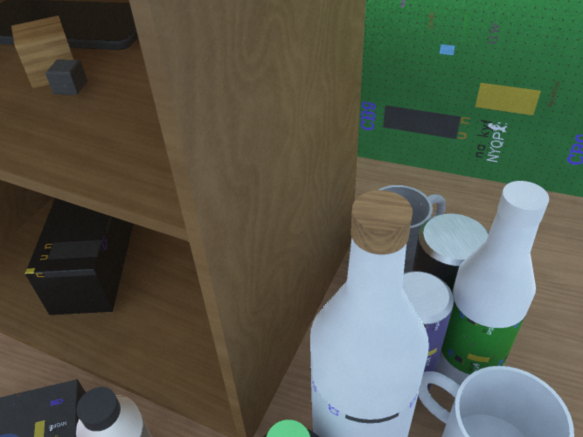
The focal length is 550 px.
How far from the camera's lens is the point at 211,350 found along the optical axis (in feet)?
1.832

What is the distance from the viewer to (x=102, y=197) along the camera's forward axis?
328 mm

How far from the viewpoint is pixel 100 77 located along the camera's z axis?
1.412ft

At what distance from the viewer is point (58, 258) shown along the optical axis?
1.836ft

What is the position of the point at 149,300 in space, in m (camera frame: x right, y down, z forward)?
(-0.159, 0.091, 0.607)

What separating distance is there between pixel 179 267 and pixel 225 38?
409 millimetres

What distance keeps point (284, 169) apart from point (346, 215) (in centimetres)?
22.7

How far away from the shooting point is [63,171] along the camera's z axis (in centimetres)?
34.7

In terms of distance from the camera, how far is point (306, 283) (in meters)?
0.530

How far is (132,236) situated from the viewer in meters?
0.679

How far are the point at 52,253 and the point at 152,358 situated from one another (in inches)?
5.95

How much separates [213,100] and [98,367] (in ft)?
1.240

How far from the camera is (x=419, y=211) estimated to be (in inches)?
24.05

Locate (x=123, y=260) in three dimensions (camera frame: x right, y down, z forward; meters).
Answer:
(-0.199, 0.049, 0.645)

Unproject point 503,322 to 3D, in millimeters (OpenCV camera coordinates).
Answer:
(168, 82, 438)

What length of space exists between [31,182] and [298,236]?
213mm

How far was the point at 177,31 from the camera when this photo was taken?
23.3cm
